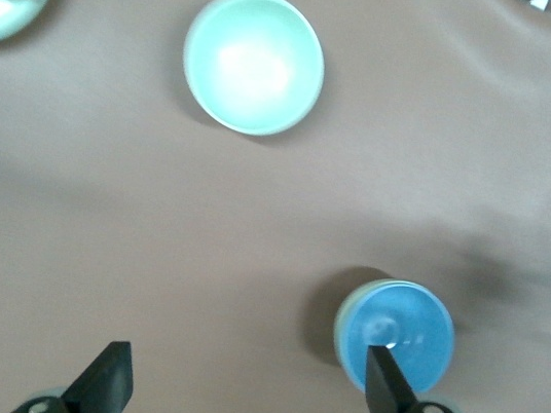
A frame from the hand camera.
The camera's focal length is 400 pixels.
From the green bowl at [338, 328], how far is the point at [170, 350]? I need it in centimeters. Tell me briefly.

Best guess: 20.8 cm.

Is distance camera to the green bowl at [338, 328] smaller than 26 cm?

no

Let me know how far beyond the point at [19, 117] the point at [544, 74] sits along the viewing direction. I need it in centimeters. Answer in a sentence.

My estimate is 7.6 cm.

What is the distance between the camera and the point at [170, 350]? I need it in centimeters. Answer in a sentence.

The depth is 48.4 cm.

